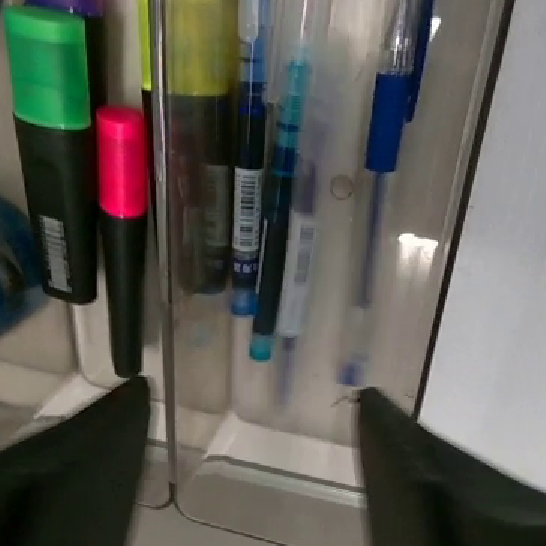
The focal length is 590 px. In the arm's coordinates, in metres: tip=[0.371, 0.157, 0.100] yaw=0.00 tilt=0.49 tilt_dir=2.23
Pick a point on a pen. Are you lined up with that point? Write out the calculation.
Pen: at (407, 17)
Where the gripper would land: (333, 269)
Offset right in the picture ≈ 0.018 m
Offset up in the picture ≈ 0.084 m
Picture right, in the arm's axes = (cos(yaw), sin(yaw)) = (cos(0.00), sin(0.00)) = (1.000, 0.000)
Picture up, in the arm's axes = (-sin(yaw), cos(yaw)) = (0.000, 1.000)
Move = offset right · picture right + offset up · picture up = 0.018 · (1.000, 0.000) + 0.084 · (0.000, 1.000) = (0.018, 0.084) m
Goal = tip + move = (0.371, 0.157) + (0.018, 0.084) = (0.389, 0.241) m
Distance to move = √(0.018² + 0.084²) = 0.086 m
Lined up (within 0.02 m)? 0.086 ≥ 0.02, so no
